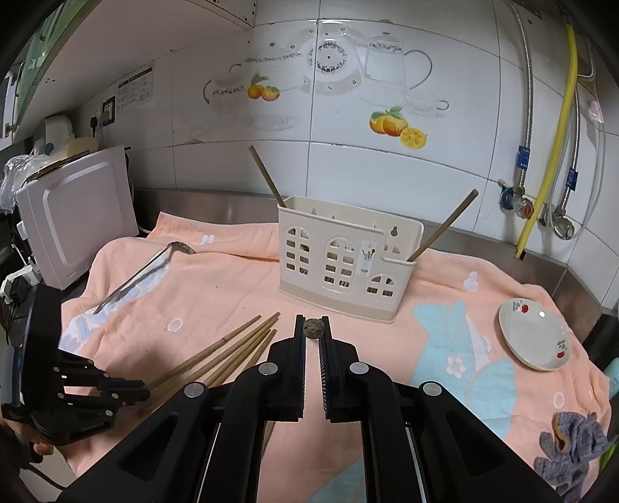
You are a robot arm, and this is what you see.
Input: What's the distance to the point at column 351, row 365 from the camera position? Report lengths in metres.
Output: 0.078 metres
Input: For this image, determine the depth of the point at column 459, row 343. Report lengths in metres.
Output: 0.297 metres
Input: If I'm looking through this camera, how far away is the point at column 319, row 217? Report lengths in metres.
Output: 0.286 metres
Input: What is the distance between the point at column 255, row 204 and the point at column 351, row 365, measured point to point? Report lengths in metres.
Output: 0.404 metres
